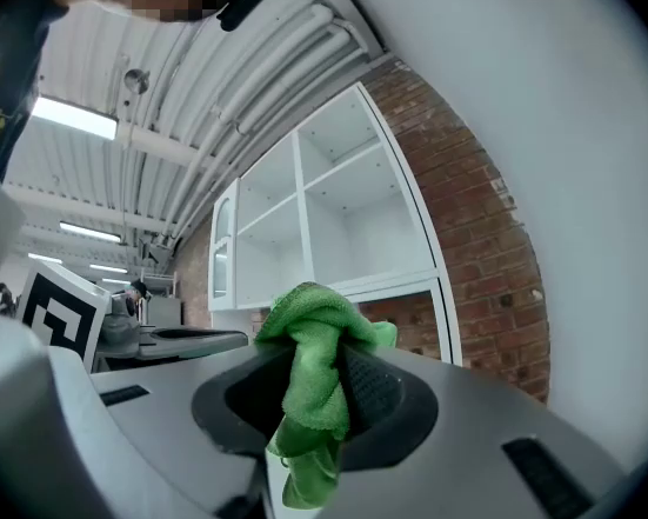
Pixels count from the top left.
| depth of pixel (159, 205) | 2.12 metres |
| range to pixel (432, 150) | 0.57 metres |
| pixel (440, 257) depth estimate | 0.28 metres |
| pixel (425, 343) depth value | 0.52 metres |
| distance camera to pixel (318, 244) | 0.50 metres |
